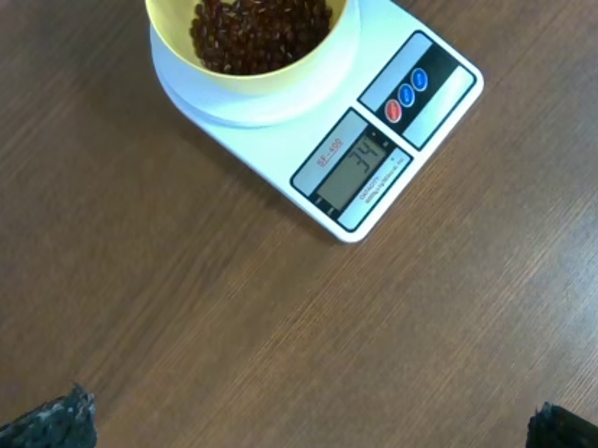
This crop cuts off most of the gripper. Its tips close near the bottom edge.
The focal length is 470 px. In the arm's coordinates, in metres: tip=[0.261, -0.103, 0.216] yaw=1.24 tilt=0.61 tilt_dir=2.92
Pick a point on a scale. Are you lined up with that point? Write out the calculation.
Scale: at (338, 138)
Spot straight below the gripper: (341, 361)
Gap right in the picture ≈ -0.001 m
Gap up in the picture ≈ 0.149 m
Picture right, in the arm's axes = (cos(yaw), sin(yaw)) = (cos(1.24), sin(1.24)) = (0.325, 0.946)
Picture up, in the arm's axes = (-sin(yaw), cos(yaw)) = (-0.946, 0.325)
Move = gap right × picture right + gap up × picture up = -0.001 × (0.325, 0.946) + 0.149 × (-0.946, 0.325) = (-0.141, 0.047) m
New position = tip + move = (0.261, -0.103) + (-0.141, 0.047) = (0.120, -0.056) m
Distance to move = √((-0.141)² + 0.047²) = 0.149 m
Lined up (within 0.02 m)? 0.149 ≥ 0.02, so no
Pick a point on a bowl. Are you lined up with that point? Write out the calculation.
Bowl: at (306, 67)
Spot straight below the gripper: (341, 361)
Gap right in the picture ≈ -0.019 m
Gap up in the picture ≈ 0.173 m
Picture right, in the arm's axes = (cos(yaw), sin(yaw)) = (cos(1.24), sin(1.24)) = (0.325, 0.946)
Picture up, in the arm's axes = (-sin(yaw), cos(yaw)) = (-0.946, 0.325)
Move = gap right × picture right + gap up × picture up = -0.019 × (0.325, 0.946) + 0.173 × (-0.946, 0.325) = (-0.170, 0.038) m
New position = tip + move = (0.261, -0.103) + (-0.170, 0.038) = (0.091, -0.065) m
Distance to move = √((-0.170)² + 0.038²) = 0.174 m
Lined up (within 0.02 m)? 0.174 ≥ 0.02, so no
